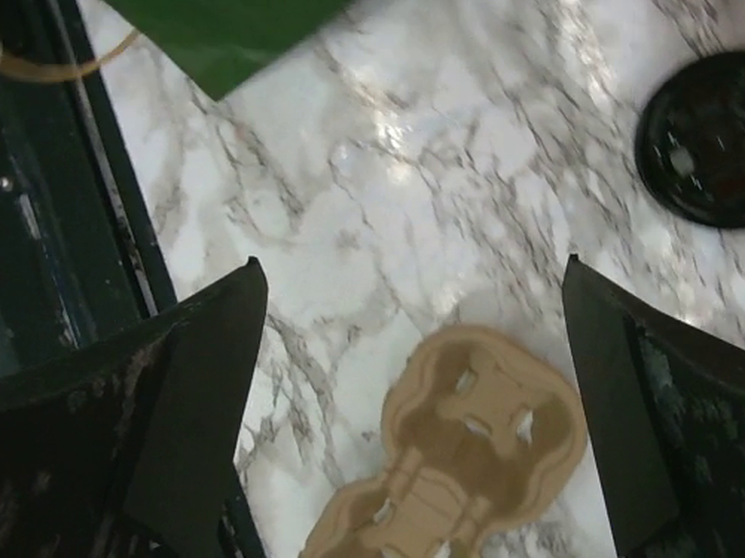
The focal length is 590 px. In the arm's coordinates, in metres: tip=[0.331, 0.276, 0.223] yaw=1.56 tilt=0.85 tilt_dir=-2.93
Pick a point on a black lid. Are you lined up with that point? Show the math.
Black lid: at (733, 137)
Where the gripper would land if lowered vertically: (510, 221)
Gap right in the image ≈ 0.118 m
Gap up in the image ≈ 0.046 m
Image right, in the arm's axes = (cos(yaw), sin(yaw)) = (cos(1.56), sin(1.56)) = (0.011, 1.000)
Image up, in the arm's axes = (-sin(yaw), cos(yaw)) = (-1.000, 0.011)
Move = gap right × image right + gap up × image up = 0.118 × (0.011, 1.000) + 0.046 × (-1.000, 0.011) = (-0.045, 0.119) m
New position = tip + move = (0.331, 0.276) + (-0.045, 0.119) = (0.286, 0.395) m
Distance to move = √((-0.045)² + 0.119²) = 0.127 m
Lined up (within 0.02 m)? 0.127 ≥ 0.02, so no
